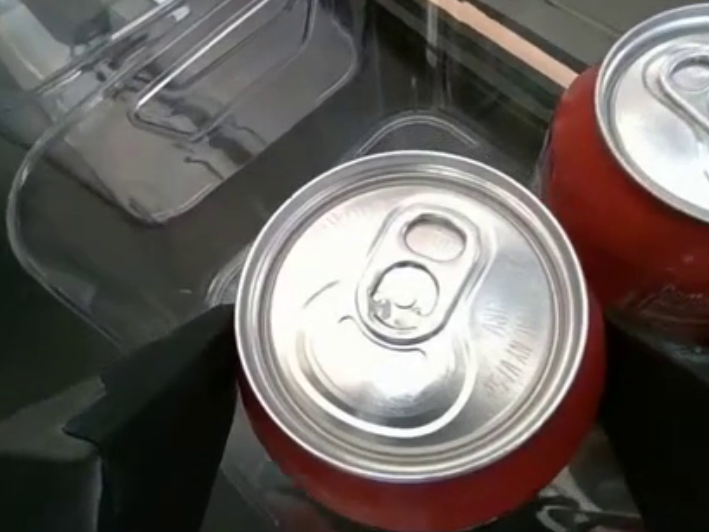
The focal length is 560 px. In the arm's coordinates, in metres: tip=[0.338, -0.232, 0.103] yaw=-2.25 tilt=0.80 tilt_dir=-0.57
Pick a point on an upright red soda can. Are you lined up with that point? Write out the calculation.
Upright red soda can: at (412, 311)
Spot straight below the gripper: (409, 330)
Gap right in the picture ≈ 0.001 m
Gap up in the picture ≈ -0.004 m
Picture right, in the arm's axes = (cos(yaw), sin(yaw)) = (cos(-2.25), sin(-2.25)) = (-0.628, -0.778)
Picture up, in the arm's axes = (-sin(yaw), cos(yaw)) = (0.778, -0.628)
Move = gap right × picture right + gap up × picture up = 0.001 × (-0.628, -0.778) + (-0.004) × (0.778, -0.628) = (-0.004, 0.002) m
Goal = tip + move = (0.338, -0.232) + (-0.004, 0.002) = (0.334, -0.230) m
Length of the move = √((-0.004)² + 0.002²) = 0.004 m
Lined up (within 0.02 m)? 0.004 < 0.02, so yes
